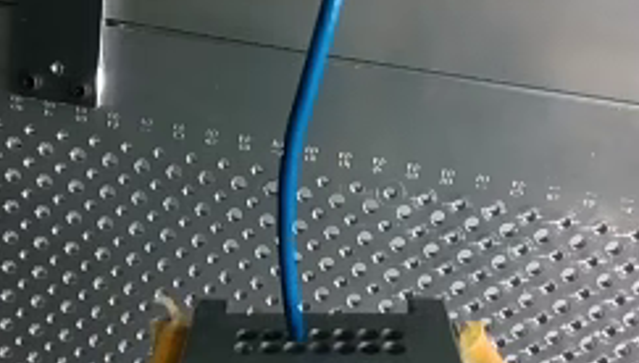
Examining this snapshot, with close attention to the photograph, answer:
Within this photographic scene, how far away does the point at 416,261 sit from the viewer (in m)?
0.472

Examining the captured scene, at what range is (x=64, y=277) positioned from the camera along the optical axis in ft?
1.634

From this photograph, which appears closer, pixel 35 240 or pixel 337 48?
pixel 337 48

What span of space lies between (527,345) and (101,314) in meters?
0.267

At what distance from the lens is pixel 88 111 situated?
1.554 ft

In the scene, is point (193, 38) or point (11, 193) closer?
point (193, 38)

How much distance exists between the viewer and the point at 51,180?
1.597 ft

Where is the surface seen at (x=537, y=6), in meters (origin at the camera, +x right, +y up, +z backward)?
(0.116, 0.093, -0.433)

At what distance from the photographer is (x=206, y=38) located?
458 mm

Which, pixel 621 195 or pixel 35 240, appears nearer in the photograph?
pixel 621 195

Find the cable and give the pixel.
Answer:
(290,148)

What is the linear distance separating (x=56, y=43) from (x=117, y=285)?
0.150 m

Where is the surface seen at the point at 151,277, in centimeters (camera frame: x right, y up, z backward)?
(-10.6, -6.0, -49.3)

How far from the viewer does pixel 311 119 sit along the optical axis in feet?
1.507

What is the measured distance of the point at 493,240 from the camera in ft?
1.517

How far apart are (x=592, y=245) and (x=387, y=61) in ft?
0.517

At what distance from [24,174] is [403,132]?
9.15 inches

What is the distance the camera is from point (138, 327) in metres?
0.499
